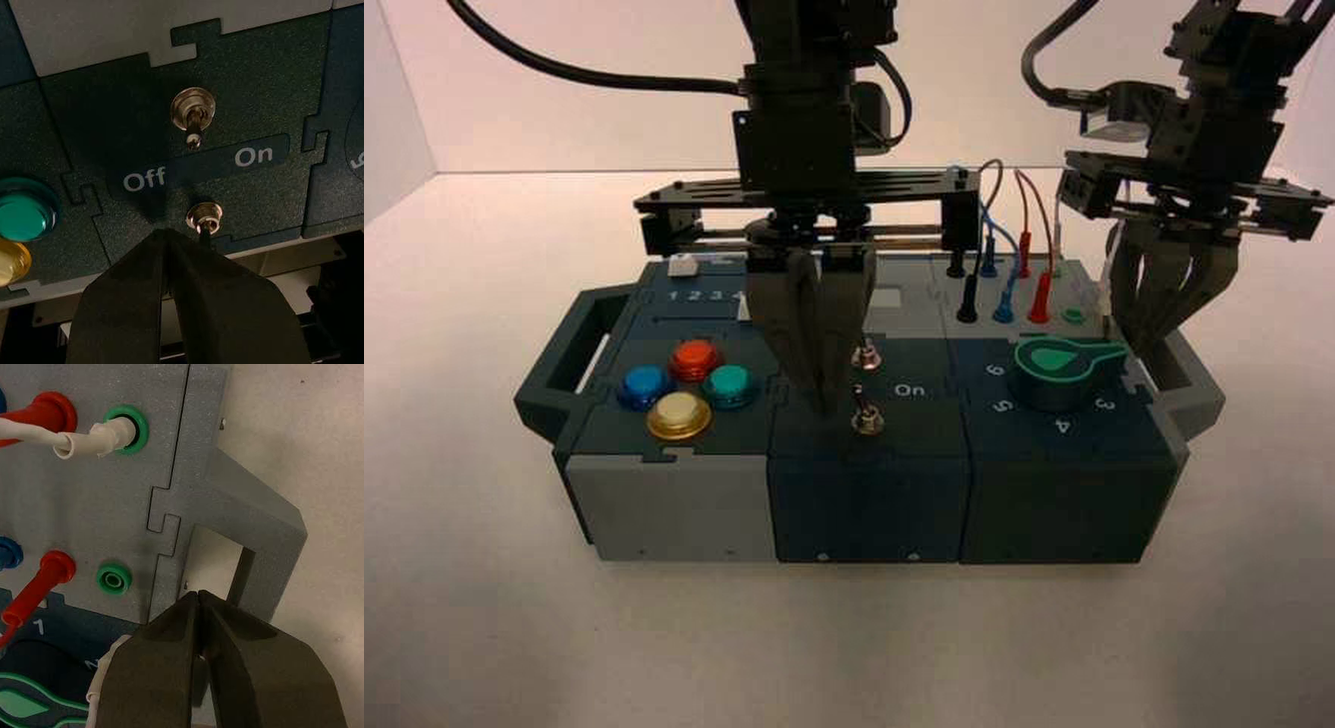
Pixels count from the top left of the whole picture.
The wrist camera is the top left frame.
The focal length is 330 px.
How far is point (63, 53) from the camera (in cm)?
10.6
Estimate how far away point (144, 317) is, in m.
0.072
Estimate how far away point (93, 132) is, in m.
0.123
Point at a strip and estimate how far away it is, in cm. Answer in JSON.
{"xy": [199, 166], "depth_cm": 13.8}
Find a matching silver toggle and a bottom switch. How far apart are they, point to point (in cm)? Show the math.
Matching silver toggle: at (193, 110), depth ≈ 11.7 cm
Bottom switch: at (205, 217), depth ≈ 14.7 cm
Difference across the image ≈ 4.2 cm
Depth difference = 14.7 - 11.7 = 3.0 cm
Straight-line distance = sqrt(difference across the image^2 + depth difference^2) = sqrt(4.2^2 + 3.0^2) = 5.2 cm
